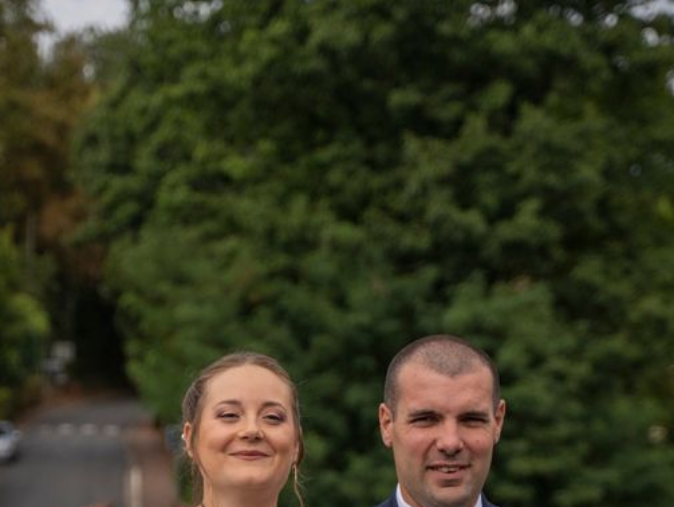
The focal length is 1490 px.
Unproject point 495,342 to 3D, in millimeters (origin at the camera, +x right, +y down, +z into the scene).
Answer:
(2085, 1175, 19719)

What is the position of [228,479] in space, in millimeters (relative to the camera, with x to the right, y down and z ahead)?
(-304, 633, 4173)

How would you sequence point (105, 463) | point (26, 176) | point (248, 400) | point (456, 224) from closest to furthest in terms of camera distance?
point (248, 400)
point (456, 224)
point (105, 463)
point (26, 176)

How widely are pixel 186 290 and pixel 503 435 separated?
6.10 metres

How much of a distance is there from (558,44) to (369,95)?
9.37 feet

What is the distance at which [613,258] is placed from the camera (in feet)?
72.4

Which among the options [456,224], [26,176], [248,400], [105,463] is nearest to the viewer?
[248,400]

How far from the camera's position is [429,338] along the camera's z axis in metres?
3.51

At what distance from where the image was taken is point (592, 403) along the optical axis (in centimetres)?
2094

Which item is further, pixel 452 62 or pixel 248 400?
pixel 452 62

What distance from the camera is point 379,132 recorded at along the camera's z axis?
2241 centimetres

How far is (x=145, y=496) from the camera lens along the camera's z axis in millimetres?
41344

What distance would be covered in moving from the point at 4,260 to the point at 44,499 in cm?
1505

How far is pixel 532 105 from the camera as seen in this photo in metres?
22.0

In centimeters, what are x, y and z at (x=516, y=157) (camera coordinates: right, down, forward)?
(249, -133, 2077)

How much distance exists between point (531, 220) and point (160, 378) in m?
8.09

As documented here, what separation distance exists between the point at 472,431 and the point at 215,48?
66.6ft

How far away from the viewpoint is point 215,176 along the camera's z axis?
2610 centimetres

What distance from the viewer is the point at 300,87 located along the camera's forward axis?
2185 centimetres

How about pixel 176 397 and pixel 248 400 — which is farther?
pixel 176 397

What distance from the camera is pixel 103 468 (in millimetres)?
48925

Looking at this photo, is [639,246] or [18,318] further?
[18,318]

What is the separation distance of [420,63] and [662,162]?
3935 mm
